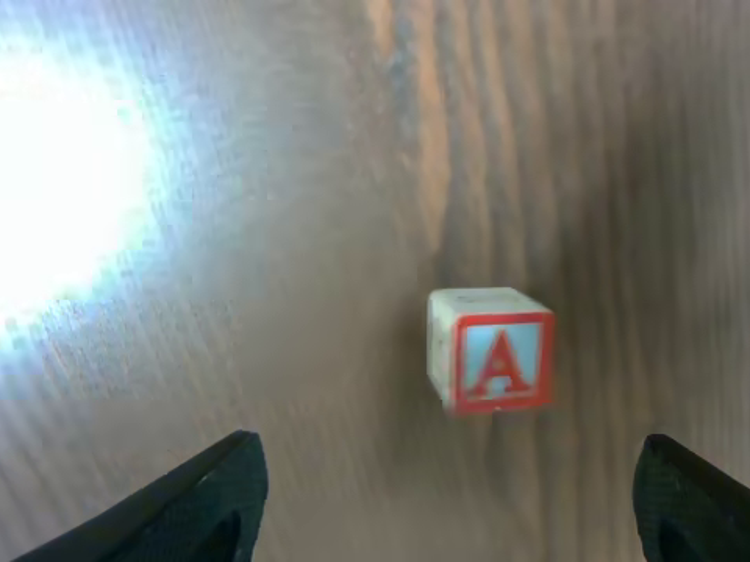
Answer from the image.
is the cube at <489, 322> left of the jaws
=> No
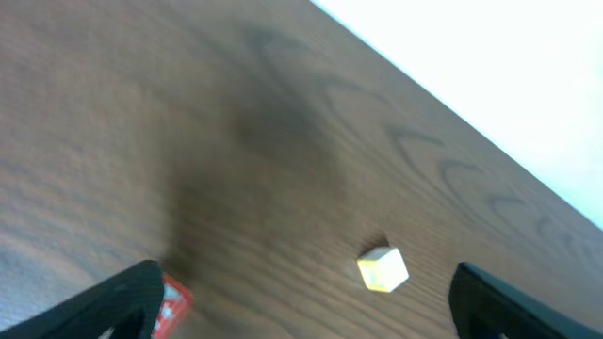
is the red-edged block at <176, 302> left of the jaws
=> Yes
